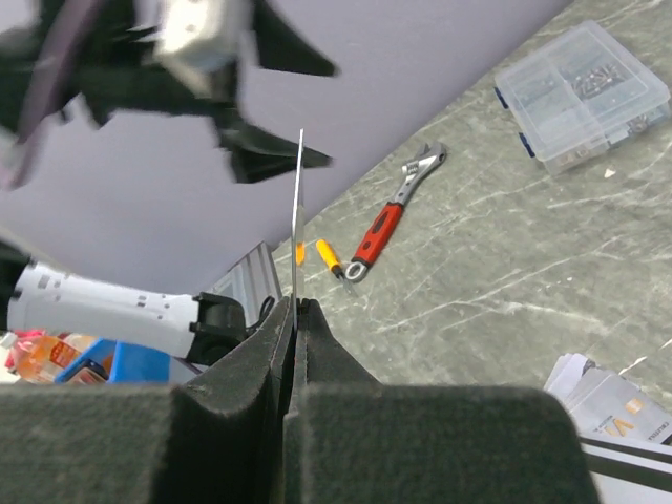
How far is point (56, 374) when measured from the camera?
0.866m

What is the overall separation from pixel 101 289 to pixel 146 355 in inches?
9.34

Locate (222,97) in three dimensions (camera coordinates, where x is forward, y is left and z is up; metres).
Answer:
(0.322, 0.082, 0.111)

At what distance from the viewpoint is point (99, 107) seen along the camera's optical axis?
1.148 ft

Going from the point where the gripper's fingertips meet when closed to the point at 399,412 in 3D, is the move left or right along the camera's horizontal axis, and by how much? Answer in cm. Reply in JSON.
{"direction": "right", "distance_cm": 1.7}

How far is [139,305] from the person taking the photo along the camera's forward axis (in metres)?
0.514

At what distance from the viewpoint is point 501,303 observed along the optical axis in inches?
19.28

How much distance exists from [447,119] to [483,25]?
0.530 feet

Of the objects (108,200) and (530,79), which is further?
(108,200)

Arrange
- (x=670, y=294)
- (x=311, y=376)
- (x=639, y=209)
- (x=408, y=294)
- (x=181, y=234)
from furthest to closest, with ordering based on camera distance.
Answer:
(x=181, y=234), (x=408, y=294), (x=639, y=209), (x=670, y=294), (x=311, y=376)

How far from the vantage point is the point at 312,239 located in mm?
781

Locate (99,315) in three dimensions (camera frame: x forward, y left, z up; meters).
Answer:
(0.492, 0.263, -0.070)

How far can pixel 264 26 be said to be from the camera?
0.366 m

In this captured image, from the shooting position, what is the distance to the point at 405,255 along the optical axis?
62.0 centimetres

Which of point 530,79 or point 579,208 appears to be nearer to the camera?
point 579,208

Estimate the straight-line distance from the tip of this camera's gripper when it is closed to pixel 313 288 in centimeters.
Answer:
55.6

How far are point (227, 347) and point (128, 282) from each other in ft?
1.316

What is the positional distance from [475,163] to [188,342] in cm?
45.0

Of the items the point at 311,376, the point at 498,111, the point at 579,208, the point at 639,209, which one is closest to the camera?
the point at 311,376

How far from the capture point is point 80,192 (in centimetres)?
71.9

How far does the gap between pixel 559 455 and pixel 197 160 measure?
30.44 inches

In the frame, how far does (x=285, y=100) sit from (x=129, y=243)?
1.221 ft

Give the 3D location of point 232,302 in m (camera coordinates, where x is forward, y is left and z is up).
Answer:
(0.583, 0.134, -0.066)

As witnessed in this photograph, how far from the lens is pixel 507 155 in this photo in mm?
612

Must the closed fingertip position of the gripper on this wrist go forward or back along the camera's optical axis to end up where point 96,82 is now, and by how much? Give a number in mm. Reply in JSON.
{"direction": "forward", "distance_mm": 187}

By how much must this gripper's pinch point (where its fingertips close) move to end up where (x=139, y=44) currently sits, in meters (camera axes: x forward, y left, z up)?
(0.191, 0.139, 0.177)
